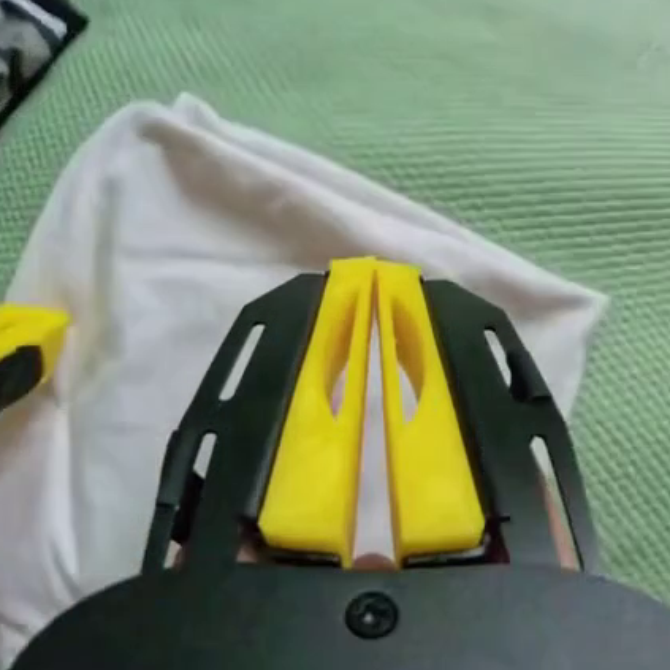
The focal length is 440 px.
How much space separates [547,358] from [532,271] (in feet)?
0.135

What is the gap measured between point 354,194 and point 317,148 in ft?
0.119

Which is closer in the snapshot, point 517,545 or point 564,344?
point 517,545

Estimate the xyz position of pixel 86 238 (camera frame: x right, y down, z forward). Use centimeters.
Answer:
(-12.5, -4.5, 20.0)

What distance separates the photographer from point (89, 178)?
0.203 metres

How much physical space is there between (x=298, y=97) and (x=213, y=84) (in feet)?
0.170

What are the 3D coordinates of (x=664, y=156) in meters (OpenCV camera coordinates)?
(0.197, -0.104, 0.203)

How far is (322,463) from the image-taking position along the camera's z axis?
73 mm

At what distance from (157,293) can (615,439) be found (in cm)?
22.7

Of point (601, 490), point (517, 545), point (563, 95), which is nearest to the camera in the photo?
point (517, 545)

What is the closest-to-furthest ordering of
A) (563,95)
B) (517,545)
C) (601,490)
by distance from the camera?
(517,545), (601,490), (563,95)

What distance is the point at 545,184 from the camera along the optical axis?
20.2 centimetres

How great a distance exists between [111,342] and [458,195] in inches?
7.10

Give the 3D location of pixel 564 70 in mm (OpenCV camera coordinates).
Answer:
(140, -161, 216)

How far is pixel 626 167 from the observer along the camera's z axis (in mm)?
202

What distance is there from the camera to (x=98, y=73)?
0.747ft

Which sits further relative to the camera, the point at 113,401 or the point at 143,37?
the point at 143,37

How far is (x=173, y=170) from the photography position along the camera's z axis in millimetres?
204

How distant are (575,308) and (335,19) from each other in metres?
0.218

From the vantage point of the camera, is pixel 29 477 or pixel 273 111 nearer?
pixel 29 477

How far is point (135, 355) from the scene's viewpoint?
0.194 m

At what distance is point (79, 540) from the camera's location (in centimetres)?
18.0

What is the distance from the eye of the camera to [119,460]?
0.187 metres
